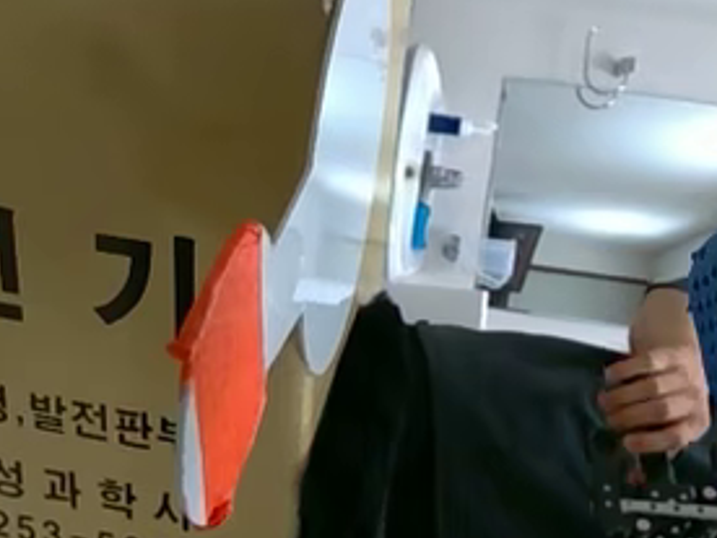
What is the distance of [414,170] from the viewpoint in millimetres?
2508

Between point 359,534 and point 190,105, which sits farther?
point 359,534

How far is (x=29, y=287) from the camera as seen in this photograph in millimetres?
158

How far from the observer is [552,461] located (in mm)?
1032

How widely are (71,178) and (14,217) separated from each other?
0.013 meters

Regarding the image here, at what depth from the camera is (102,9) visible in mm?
134

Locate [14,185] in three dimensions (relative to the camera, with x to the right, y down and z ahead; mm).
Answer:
(-51, -12, 150)

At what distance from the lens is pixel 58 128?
0.144 meters

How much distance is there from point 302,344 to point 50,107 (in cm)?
4.9

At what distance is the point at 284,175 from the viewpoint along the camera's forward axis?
0.141m

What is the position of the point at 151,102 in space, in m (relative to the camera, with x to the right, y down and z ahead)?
(-0.028, -0.023, 0.139)

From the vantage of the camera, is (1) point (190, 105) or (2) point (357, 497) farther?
(2) point (357, 497)

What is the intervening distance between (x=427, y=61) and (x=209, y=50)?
227.6 cm

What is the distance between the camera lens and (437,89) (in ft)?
8.425

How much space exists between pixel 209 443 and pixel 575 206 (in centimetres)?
300.2

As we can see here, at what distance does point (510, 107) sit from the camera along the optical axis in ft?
9.141

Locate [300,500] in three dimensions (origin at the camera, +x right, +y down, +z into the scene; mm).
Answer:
(-10, 38, 171)

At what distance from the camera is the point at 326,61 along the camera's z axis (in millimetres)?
132

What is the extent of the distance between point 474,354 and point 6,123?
990 mm
